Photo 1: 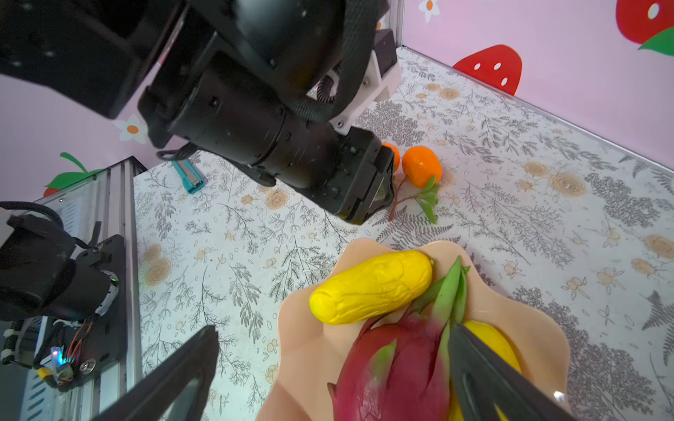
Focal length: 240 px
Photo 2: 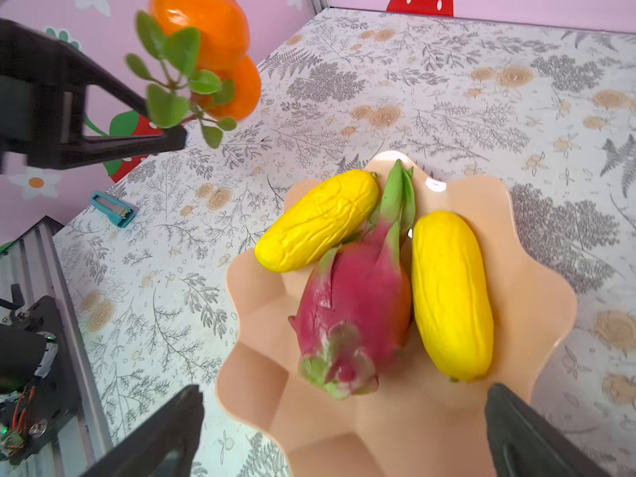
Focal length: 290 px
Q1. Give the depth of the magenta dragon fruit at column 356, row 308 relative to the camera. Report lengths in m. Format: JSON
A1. {"value_m": 0.187}

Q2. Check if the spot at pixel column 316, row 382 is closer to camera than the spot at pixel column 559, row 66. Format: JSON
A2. {"value": true}

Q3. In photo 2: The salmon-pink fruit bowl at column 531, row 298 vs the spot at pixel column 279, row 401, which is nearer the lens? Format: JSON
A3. {"value": "salmon-pink fruit bowl at column 531, row 298"}

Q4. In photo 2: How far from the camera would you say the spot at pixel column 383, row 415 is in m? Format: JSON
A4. {"value_m": 0.207}

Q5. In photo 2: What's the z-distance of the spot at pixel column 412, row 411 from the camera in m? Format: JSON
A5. {"value_m": 0.202}

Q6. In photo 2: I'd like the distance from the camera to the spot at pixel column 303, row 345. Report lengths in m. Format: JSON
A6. {"value_m": 0.198}

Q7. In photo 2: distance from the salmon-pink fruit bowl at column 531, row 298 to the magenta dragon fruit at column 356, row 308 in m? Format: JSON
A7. {"value_m": 0.117}

